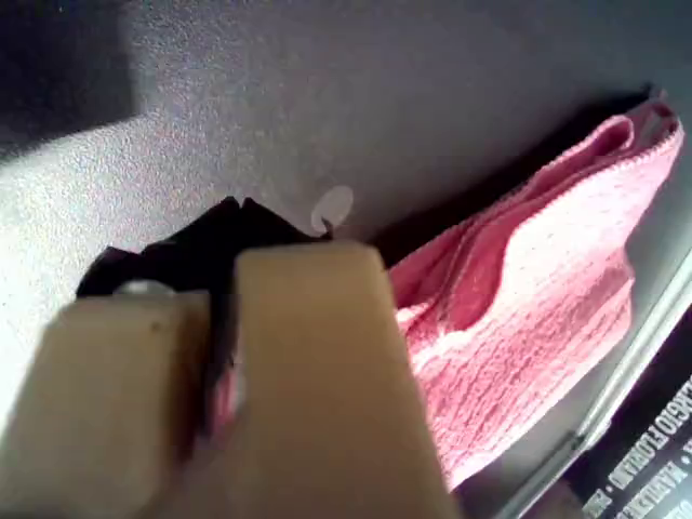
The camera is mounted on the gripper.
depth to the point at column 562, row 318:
23.8 centimetres
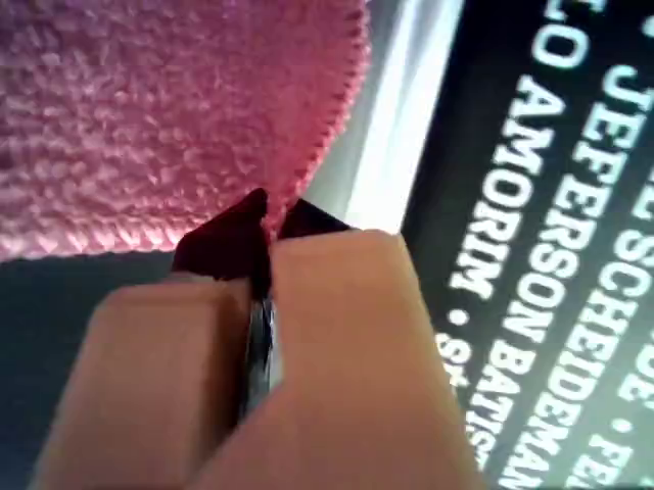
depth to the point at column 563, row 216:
32.5 centimetres
